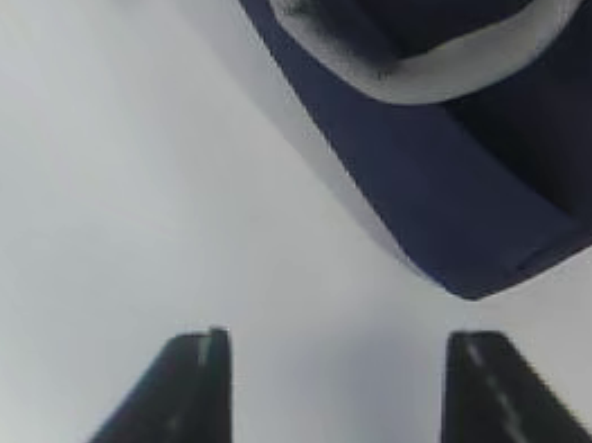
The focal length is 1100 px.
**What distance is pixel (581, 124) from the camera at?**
31.2 centimetres

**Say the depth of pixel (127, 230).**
46.8 centimetres

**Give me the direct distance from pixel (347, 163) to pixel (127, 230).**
9.7 centimetres

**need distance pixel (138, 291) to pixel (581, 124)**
21.8 centimetres

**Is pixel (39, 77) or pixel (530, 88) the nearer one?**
Pixel (530, 88)

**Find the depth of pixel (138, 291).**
46.4 centimetres

